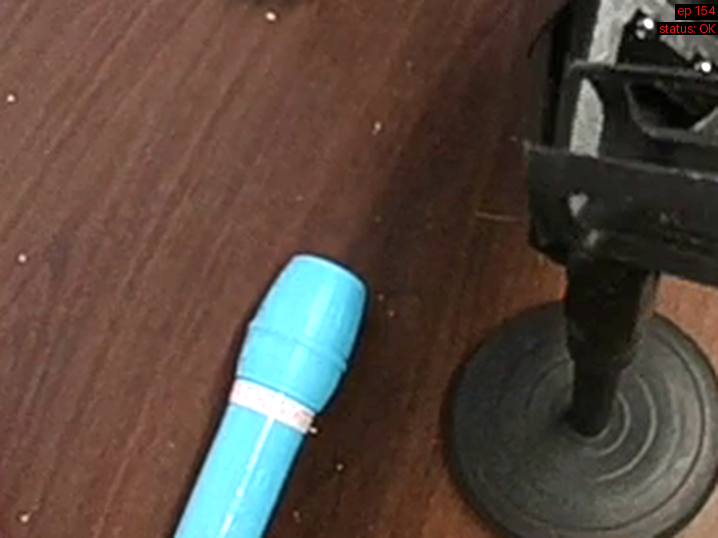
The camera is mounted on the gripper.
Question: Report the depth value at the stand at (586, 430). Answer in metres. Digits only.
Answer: 0.333

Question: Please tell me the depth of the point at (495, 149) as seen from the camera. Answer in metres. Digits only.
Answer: 0.425

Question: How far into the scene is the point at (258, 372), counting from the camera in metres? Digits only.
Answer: 0.358

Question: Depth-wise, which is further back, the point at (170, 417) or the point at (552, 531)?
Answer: point at (170, 417)

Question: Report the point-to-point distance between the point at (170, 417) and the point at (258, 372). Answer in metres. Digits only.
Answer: 0.073

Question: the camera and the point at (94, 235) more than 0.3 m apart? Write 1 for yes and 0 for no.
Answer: 1

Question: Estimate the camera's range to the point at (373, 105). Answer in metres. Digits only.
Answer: 0.456

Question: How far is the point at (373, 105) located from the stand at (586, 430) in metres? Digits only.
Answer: 0.211

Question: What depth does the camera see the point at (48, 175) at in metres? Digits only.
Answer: 0.491

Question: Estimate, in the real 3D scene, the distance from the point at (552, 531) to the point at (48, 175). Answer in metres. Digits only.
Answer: 0.341

